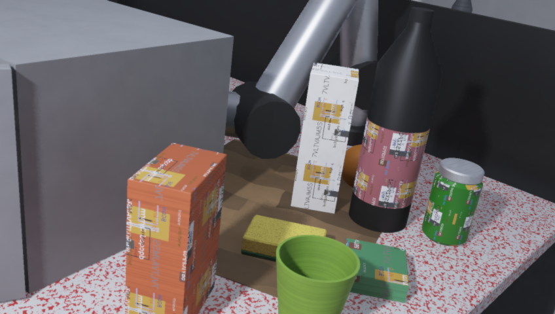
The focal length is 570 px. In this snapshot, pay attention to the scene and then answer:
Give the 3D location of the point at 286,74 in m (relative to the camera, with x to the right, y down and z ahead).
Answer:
(0.015, -0.130, 0.898)

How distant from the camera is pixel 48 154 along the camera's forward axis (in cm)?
56.3

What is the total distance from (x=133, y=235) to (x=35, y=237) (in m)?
0.127

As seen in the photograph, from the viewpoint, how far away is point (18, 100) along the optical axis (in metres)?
0.518

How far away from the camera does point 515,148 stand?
1.077m

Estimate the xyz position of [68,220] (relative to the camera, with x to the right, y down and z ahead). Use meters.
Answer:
(-0.226, 0.069, 0.611)

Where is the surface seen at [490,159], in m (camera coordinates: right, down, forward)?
(0.420, 0.005, 1.115)

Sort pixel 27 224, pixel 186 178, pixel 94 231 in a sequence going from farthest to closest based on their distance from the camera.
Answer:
pixel 94 231 → pixel 27 224 → pixel 186 178

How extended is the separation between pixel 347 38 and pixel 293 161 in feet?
0.853

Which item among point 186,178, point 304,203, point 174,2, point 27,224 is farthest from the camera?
point 174,2

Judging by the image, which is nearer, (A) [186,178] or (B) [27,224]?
(A) [186,178]

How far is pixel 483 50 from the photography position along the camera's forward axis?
1079 mm

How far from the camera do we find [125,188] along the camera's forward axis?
0.665 meters

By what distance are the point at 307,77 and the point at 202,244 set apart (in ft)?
1.417

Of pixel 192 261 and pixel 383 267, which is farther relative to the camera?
pixel 383 267

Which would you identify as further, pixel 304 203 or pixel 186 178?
pixel 304 203

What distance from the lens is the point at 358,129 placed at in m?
1.115

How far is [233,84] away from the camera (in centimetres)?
142.3

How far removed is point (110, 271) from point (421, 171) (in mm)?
616

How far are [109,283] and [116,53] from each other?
0.255m

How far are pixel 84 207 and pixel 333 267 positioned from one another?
0.281 meters

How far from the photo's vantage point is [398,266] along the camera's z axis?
2.264 ft

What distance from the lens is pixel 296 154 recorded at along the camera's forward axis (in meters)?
1.053
